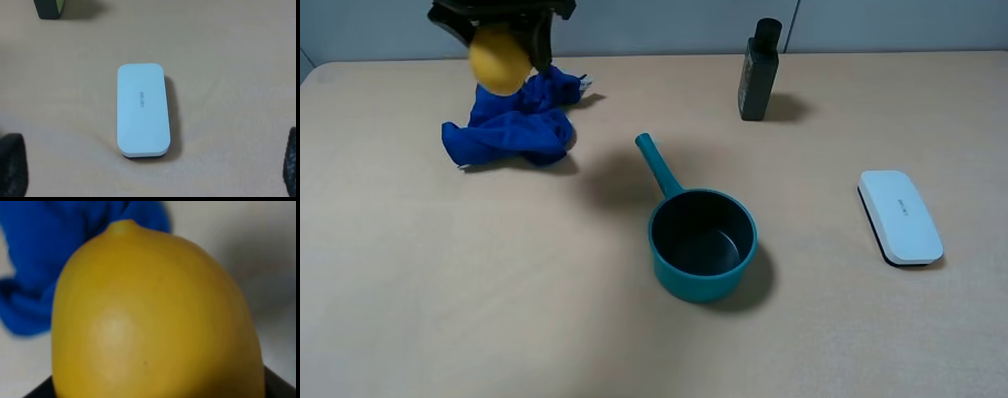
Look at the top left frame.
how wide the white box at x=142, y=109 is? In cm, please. Close to 5.7 cm.
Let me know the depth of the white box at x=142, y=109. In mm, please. Approximately 385 mm.
